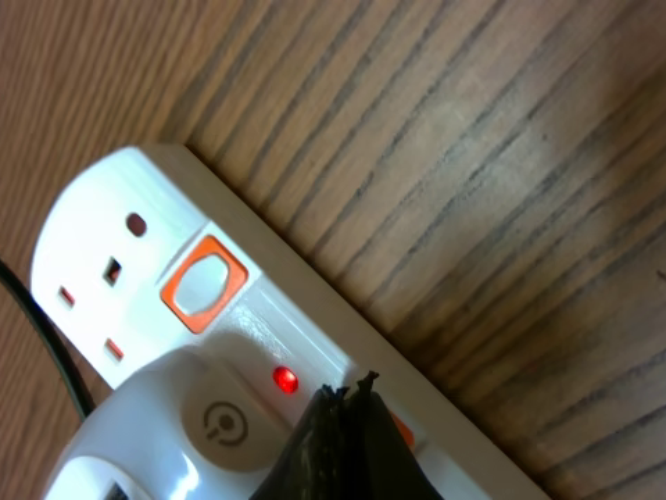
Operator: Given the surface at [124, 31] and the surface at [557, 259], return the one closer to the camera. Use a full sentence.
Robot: Checking the surface at [124, 31] against the surface at [557, 259], the one with less depth is the surface at [557, 259].
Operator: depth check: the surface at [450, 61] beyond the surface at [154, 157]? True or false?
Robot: false
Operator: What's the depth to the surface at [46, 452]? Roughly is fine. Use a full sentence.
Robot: From the viewpoint of this photo, the surface at [46, 452] is 22 centimeters away.
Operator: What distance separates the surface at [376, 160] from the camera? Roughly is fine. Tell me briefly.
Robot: The surface at [376, 160] sits 11 centimeters from the camera.
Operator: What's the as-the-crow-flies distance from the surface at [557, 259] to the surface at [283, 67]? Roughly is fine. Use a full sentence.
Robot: Going straight from the surface at [557, 259] to the surface at [283, 67] covers 8 centimeters.
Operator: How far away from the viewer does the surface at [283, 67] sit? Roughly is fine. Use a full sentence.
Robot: The surface at [283, 67] appears at a camera distance of 12 centimeters.
